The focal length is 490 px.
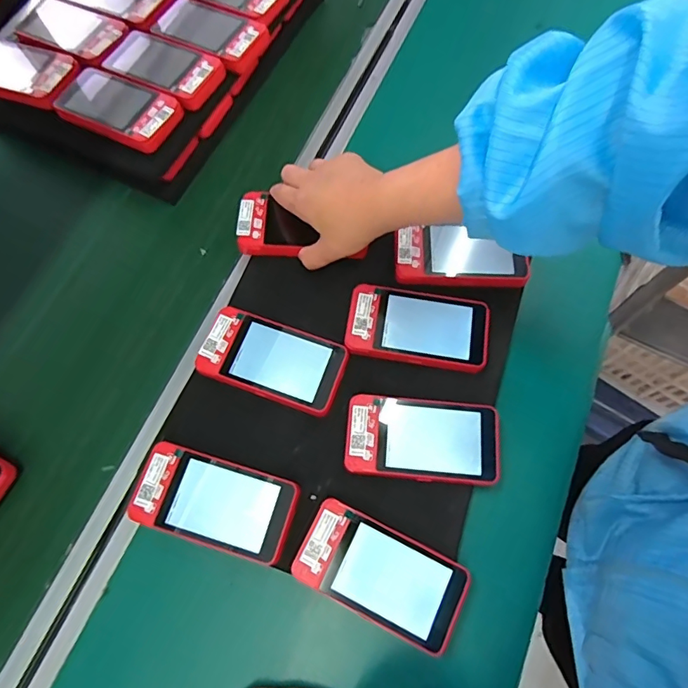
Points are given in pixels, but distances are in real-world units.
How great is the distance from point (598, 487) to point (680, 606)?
0.16 m

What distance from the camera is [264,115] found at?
0.56 m

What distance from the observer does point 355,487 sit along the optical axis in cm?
39.6

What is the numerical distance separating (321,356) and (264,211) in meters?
0.15

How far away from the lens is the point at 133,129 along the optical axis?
18.38 inches

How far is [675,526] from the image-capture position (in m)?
0.34

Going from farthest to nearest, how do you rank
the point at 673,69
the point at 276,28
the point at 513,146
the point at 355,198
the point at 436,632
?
the point at 276,28 → the point at 355,198 → the point at 436,632 → the point at 513,146 → the point at 673,69

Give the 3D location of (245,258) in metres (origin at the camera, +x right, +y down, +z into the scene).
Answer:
(-0.093, -0.081, 0.466)

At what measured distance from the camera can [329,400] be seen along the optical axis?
40.7cm

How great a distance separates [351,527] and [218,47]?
0.48 meters

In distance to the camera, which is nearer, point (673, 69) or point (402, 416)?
point (673, 69)

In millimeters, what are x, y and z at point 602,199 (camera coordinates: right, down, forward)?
(137, -77, 262)

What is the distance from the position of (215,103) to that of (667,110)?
43.2 centimetres

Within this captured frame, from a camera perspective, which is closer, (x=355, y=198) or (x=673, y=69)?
(x=673, y=69)

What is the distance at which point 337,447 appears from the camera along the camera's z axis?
406 millimetres

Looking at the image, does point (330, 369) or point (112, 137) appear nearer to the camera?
point (330, 369)

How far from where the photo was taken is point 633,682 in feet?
1.03

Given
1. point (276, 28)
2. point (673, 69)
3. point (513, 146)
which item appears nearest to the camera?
point (673, 69)

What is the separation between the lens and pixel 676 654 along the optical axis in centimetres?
29.3

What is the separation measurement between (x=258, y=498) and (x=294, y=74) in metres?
0.47

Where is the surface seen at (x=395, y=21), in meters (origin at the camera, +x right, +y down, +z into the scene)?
(0.061, -0.384, 0.588)

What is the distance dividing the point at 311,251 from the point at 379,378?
0.12 meters

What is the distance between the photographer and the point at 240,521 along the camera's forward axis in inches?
16.21
